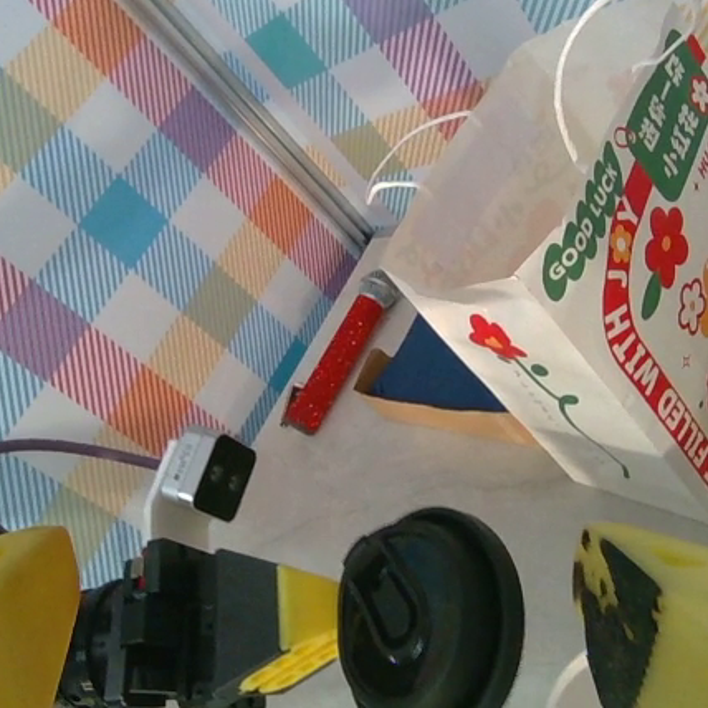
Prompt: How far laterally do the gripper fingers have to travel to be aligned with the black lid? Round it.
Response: Roughly 4 cm to the right.

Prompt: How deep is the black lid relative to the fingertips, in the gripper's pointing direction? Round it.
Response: Roughly 10 cm ahead of the tips.

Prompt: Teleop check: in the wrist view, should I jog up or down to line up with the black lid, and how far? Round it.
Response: I'd say 12 cm down.

